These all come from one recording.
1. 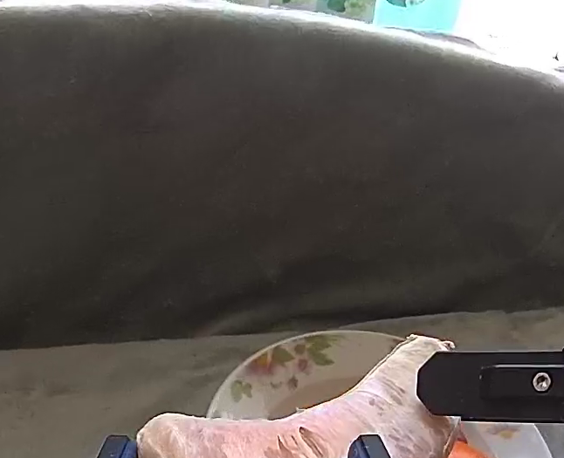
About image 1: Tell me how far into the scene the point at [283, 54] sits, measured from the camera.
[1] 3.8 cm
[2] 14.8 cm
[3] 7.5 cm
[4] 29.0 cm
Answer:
4
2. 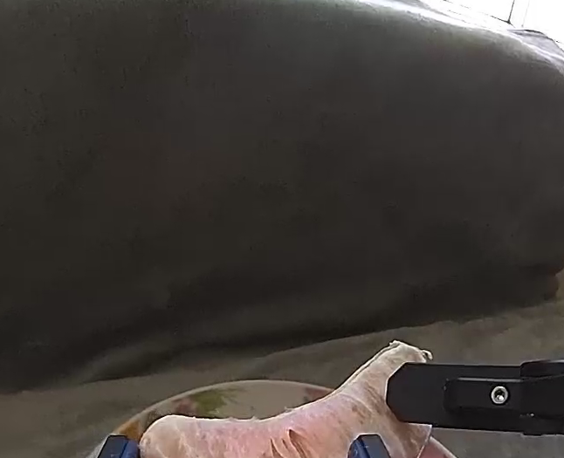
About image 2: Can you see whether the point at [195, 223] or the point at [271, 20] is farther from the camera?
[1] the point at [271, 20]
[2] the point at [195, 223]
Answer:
2
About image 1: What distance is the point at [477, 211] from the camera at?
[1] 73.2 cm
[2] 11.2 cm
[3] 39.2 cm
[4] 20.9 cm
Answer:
3
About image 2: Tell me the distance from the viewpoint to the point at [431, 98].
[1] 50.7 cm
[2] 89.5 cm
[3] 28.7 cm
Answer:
3
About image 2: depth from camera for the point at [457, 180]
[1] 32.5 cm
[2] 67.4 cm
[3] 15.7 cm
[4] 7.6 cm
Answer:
1
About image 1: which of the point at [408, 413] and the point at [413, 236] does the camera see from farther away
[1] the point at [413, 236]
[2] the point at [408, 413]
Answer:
1
